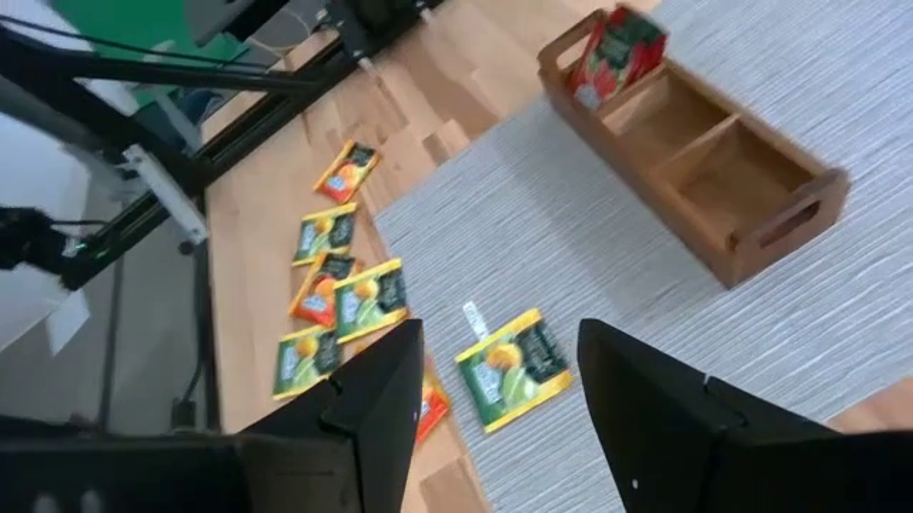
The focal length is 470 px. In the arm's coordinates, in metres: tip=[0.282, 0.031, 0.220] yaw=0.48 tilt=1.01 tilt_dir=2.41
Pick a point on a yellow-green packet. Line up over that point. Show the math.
Yellow-green packet: at (373, 308)
Spot straight below the gripper: (666, 462)
Gap right in the image ≈ -0.228 m
Gap up in the image ≈ 0.148 m
Image right, in the arm's axes = (cos(yaw), sin(yaw)) = (cos(0.48), sin(0.48)) = (0.887, 0.462)
Image up, in the arm's axes = (-sin(yaw), cos(yaw)) = (-0.462, 0.887)
Move = gap right * image right + gap up * image up = -0.228 * (0.887, 0.462) + 0.148 * (-0.462, 0.887) = (-0.271, 0.026) m
Target = tip + move = (0.282, 0.031) + (-0.271, 0.026) = (0.011, 0.057) m
Distance to move = sqrt((-0.271)^2 + 0.026^2) = 0.272 m
Lined up to begin with (within 0.02 m)? 0.272 >= 0.02, so no
